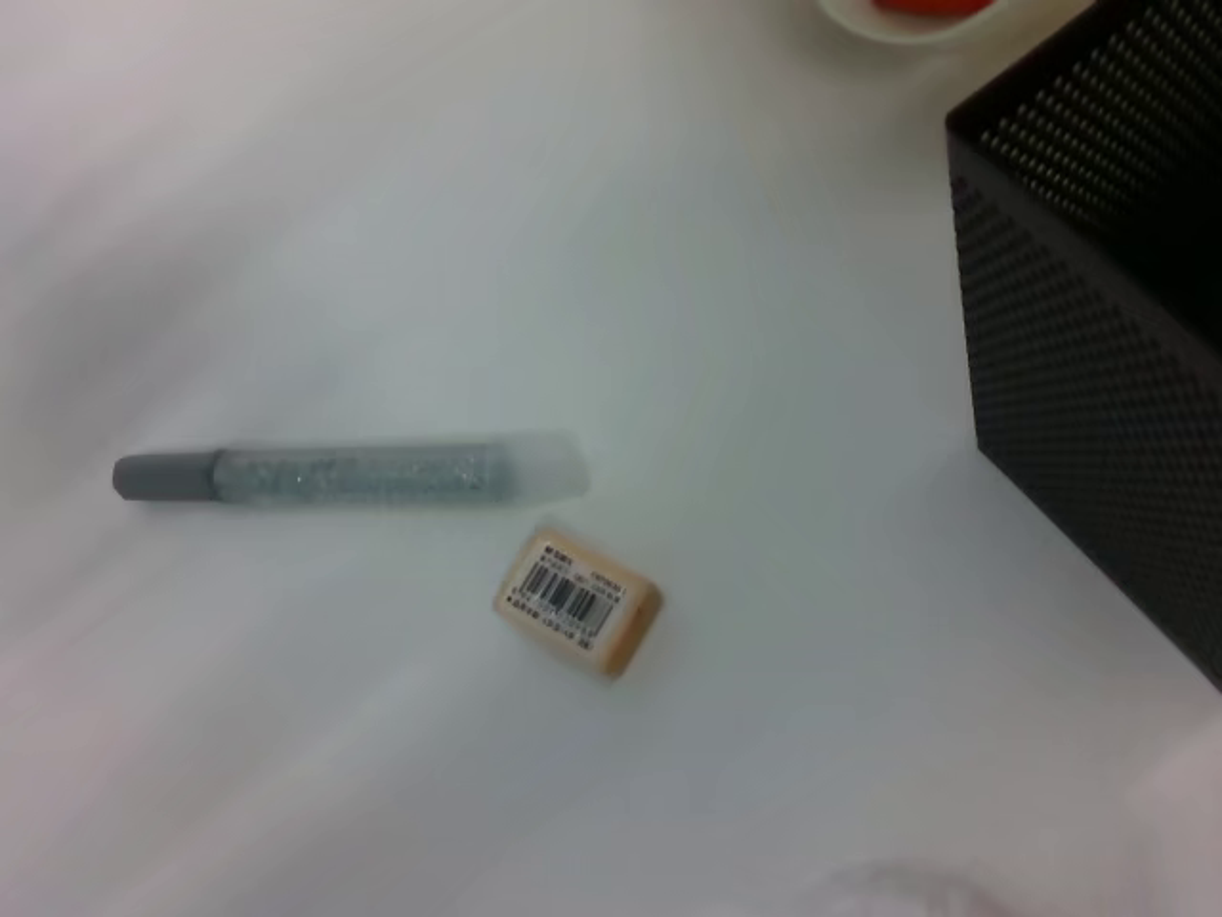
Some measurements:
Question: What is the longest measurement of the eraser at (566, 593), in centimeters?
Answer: 3.3 centimeters.

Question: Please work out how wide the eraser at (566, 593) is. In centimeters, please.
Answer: 2.3 centimeters.

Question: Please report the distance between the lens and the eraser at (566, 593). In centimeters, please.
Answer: 25.6 centimeters.

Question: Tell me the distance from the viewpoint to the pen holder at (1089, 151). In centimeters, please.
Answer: 18.3 centimeters.

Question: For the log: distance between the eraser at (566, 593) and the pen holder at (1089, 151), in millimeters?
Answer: 137 millimeters.

